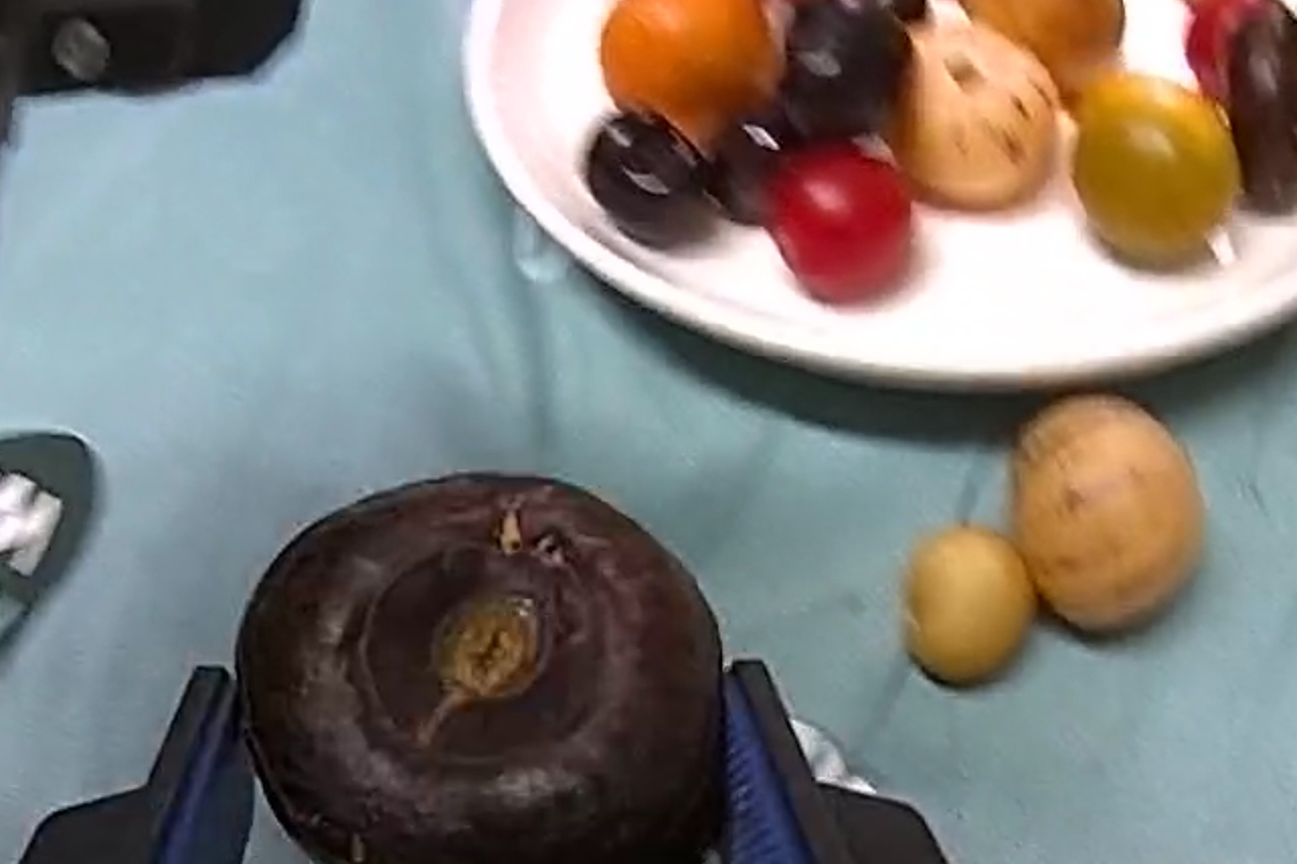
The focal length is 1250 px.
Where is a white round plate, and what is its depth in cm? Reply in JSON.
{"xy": [1014, 298], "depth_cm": 25.7}
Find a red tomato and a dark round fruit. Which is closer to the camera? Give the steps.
Red tomato: at (846, 225), depth ≈ 25.4 cm
Dark round fruit: at (476, 672), depth ≈ 11.0 cm
Comparison: 11.0 < 25.4
Answer: dark round fruit
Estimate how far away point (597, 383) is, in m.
0.28
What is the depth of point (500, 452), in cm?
27.7
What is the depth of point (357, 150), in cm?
35.6
